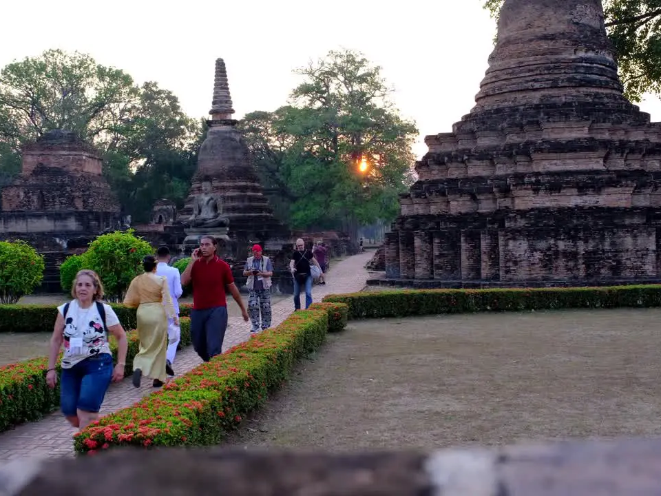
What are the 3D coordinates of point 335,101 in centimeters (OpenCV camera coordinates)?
(29, -852, 4457)

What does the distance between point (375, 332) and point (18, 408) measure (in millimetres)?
7293

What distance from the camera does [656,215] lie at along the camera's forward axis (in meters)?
19.7

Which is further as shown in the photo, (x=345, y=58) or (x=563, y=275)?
(x=345, y=58)

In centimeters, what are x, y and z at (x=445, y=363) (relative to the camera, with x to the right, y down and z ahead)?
(148, 149, 994)

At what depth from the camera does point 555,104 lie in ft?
69.8

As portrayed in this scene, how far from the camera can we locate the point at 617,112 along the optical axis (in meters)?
21.4

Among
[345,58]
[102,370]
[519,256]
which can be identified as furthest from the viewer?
[345,58]

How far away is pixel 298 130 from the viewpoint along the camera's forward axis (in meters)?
42.8

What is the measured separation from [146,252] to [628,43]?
682 inches

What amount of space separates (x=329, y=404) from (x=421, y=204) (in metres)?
15.3

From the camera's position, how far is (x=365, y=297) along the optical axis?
15.9m

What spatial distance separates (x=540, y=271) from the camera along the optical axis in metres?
19.3

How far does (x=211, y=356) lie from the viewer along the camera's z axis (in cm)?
867

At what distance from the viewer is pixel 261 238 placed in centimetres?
2710

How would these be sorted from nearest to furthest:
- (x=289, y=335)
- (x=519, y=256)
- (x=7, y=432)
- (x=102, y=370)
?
(x=102, y=370)
(x=7, y=432)
(x=289, y=335)
(x=519, y=256)

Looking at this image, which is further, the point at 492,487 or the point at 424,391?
the point at 424,391

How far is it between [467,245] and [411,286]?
6.64ft

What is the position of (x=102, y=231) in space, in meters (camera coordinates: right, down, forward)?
(-9.94, -0.70, 32.94)

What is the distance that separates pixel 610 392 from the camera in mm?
7888

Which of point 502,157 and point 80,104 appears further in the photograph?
point 80,104

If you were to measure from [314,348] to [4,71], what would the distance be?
149ft

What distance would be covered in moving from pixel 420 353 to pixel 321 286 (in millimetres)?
13108
